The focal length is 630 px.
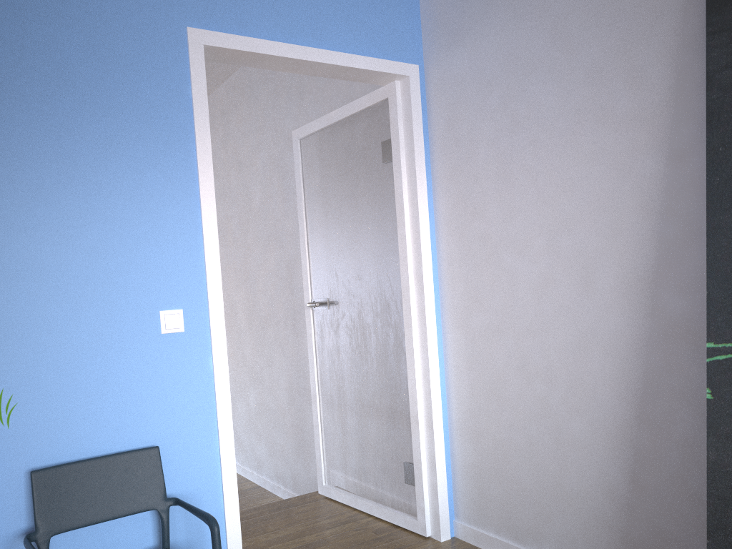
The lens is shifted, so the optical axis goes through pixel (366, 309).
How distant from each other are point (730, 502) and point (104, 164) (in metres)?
2.12

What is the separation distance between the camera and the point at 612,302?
210 centimetres

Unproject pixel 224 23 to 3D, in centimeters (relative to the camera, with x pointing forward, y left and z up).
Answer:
(234, 52, 106)

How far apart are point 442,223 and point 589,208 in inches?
30.6

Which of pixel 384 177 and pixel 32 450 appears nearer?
pixel 32 450

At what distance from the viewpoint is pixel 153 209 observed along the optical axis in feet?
7.18

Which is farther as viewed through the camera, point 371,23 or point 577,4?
point 371,23

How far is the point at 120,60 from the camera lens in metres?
2.14

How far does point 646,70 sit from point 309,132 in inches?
74.6

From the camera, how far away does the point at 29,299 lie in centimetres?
198

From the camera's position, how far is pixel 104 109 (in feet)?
6.92

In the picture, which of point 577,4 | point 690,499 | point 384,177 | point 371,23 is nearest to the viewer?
point 690,499

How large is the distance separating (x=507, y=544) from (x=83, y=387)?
1.75 m

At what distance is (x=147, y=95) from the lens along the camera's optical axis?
7.17ft

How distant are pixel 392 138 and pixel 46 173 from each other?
1461 millimetres

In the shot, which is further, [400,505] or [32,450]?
[400,505]

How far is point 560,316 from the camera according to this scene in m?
2.29

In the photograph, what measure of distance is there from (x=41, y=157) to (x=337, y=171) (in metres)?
1.55

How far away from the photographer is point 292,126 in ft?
13.0

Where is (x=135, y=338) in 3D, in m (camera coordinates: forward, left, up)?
(2.15, 0.78, -0.10)

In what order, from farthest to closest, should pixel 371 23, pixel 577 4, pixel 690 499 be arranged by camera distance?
pixel 371 23
pixel 577 4
pixel 690 499

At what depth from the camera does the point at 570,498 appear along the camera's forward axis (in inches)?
91.0

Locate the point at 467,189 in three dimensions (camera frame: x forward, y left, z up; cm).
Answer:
(265, -43, 50)
